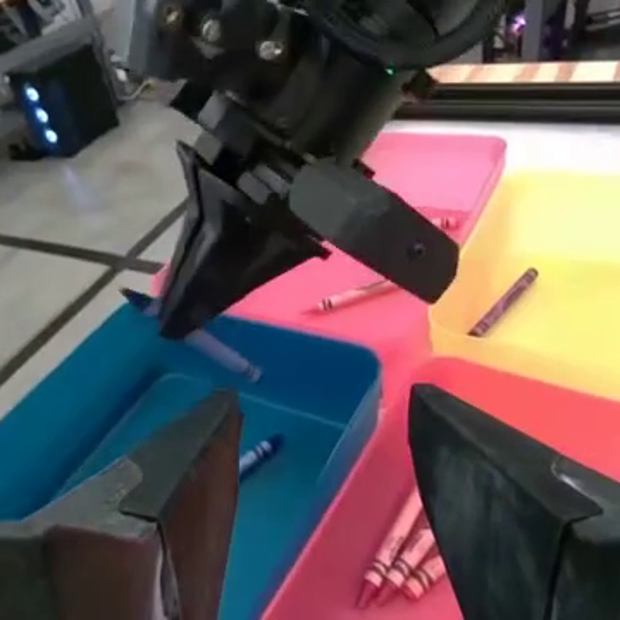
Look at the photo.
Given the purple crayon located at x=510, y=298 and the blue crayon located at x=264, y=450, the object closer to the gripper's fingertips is the blue crayon.
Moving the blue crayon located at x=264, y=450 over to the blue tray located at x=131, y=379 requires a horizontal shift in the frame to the left.
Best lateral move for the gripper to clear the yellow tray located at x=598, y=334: left.
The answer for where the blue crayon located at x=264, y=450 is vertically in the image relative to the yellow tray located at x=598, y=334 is down.
